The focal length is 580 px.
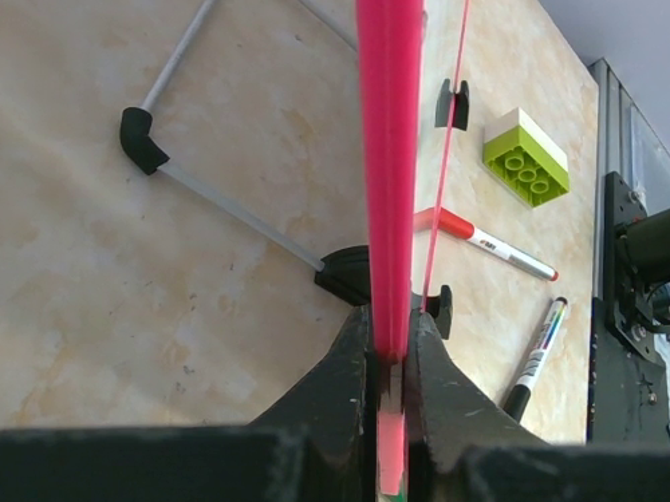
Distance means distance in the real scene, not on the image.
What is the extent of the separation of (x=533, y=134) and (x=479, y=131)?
0.040 m

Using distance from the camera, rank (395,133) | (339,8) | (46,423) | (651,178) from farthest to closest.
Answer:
(651,178) → (339,8) → (46,423) → (395,133)

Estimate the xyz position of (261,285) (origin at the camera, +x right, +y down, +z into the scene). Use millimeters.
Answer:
(-30, 15, 251)

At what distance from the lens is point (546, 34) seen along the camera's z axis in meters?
0.601

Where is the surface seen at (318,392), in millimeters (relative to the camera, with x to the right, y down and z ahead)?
(-3, 23, 94)

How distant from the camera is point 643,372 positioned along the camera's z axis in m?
0.458

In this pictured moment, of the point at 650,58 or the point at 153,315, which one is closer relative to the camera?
the point at 153,315

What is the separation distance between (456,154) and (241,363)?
22.7 centimetres

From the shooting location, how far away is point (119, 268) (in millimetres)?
214

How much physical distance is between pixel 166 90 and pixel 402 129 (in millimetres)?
205

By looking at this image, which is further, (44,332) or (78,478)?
(44,332)

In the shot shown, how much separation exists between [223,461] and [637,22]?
0.770 meters

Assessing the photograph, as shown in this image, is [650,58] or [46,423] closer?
[46,423]

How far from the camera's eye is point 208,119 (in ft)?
0.863

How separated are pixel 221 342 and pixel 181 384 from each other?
0.024 metres

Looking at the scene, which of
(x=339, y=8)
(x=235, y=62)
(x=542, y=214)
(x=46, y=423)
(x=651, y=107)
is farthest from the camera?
(x=651, y=107)

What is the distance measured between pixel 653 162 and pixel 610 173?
7.00 inches

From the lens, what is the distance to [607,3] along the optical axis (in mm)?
646

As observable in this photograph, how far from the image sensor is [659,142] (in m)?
0.749

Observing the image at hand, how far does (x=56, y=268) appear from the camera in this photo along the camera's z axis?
0.656 ft

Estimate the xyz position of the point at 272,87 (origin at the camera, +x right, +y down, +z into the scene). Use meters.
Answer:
(-0.031, -0.082, 0.296)

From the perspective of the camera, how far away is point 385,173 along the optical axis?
0.079 metres

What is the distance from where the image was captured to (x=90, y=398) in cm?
19.3
